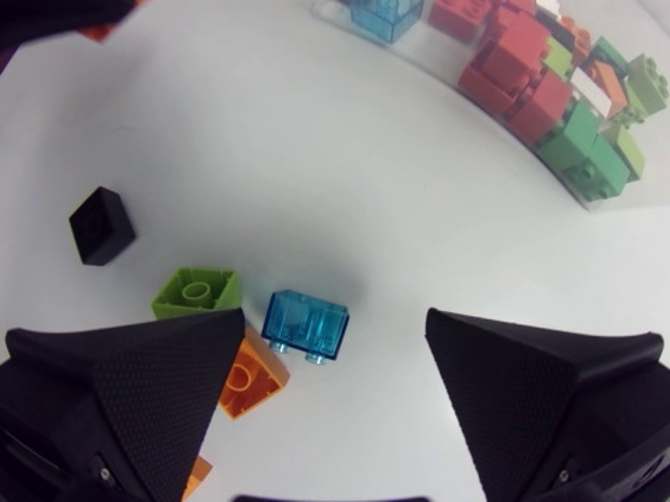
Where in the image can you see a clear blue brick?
(306, 324)

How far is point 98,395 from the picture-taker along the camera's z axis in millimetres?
39

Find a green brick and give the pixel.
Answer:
[200, 294]

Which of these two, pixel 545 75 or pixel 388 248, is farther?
pixel 388 248

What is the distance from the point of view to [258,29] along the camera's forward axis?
16.6 cm

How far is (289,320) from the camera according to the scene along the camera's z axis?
12.1 centimetres

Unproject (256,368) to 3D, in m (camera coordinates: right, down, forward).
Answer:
(-0.035, 0.053, 0.133)

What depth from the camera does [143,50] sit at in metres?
0.169

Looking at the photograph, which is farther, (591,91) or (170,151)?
(170,151)

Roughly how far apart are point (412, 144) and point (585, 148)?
0.093 meters

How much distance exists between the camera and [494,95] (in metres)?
0.137

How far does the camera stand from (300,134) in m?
0.159

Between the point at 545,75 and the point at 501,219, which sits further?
the point at 501,219

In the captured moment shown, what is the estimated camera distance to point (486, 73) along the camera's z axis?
0.126 meters

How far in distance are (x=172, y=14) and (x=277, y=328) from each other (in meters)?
0.242

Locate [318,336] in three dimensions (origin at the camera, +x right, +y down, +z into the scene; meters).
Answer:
(-0.006, 0.033, 0.120)

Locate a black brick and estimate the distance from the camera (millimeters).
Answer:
[98,225], 136 millimeters

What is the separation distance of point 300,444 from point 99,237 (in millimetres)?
152

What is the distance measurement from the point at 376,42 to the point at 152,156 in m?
0.151

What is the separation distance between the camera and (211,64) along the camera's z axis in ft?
0.540
